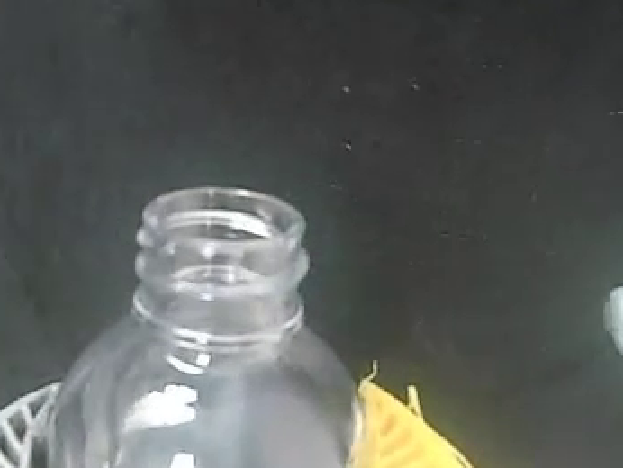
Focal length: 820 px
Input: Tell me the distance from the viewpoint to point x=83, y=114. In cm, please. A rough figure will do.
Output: It's about 18 cm away.
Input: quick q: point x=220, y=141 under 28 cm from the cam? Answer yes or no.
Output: Yes
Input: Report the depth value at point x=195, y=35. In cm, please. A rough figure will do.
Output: Depth: 17 cm.
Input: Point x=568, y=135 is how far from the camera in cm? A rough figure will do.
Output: Point x=568, y=135 sits about 20 cm away.
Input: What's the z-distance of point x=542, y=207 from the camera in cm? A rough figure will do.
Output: The depth is 20 cm.
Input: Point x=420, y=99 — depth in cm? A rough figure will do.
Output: Somewhere near 19 cm.
